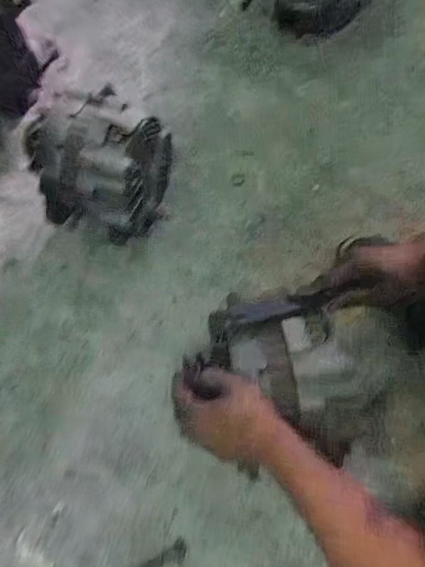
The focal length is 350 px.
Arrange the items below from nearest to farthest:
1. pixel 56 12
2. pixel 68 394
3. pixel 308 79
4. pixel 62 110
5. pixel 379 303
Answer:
pixel 379 303 < pixel 62 110 < pixel 68 394 < pixel 308 79 < pixel 56 12

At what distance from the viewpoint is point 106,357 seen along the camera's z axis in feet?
1.87

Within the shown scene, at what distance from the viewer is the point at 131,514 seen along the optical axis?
0.51 metres

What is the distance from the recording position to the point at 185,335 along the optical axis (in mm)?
575

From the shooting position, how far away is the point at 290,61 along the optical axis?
2.373 feet

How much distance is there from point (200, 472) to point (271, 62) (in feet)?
2.52

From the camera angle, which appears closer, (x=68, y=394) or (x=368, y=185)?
(x=68, y=394)

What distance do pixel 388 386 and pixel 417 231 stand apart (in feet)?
0.89

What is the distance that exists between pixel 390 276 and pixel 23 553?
0.63m

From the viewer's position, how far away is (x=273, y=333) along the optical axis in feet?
1.34

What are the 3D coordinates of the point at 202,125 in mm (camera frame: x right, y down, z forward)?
(-18, -295, 650)

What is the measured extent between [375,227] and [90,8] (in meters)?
0.84

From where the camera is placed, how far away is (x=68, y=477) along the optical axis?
52.5 centimetres

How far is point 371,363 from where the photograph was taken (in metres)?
0.56

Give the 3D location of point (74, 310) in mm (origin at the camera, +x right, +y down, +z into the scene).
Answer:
(-230, 46, 583)

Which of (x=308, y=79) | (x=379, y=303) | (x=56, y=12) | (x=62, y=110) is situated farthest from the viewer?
(x=56, y=12)

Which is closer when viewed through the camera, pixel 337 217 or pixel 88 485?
pixel 88 485

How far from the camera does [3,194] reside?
0.65m

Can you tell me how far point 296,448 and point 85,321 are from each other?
393mm

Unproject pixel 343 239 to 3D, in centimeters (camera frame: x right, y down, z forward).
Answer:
(22.8, -7.7, 60.4)

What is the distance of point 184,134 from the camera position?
651mm

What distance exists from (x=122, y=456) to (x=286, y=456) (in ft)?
1.02

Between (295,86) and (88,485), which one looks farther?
(295,86)
